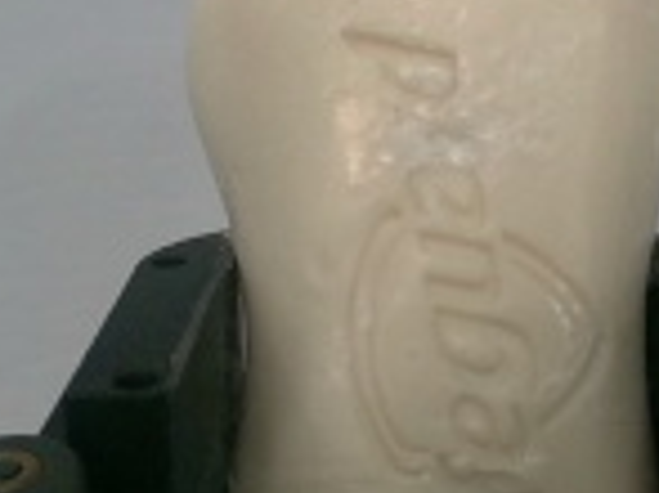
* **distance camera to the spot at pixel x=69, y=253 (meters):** 0.15
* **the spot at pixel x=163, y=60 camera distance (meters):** 0.15
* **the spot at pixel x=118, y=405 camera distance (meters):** 0.07
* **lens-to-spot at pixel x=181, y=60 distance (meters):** 0.15
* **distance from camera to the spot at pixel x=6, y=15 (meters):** 0.15
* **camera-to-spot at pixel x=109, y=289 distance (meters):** 0.14
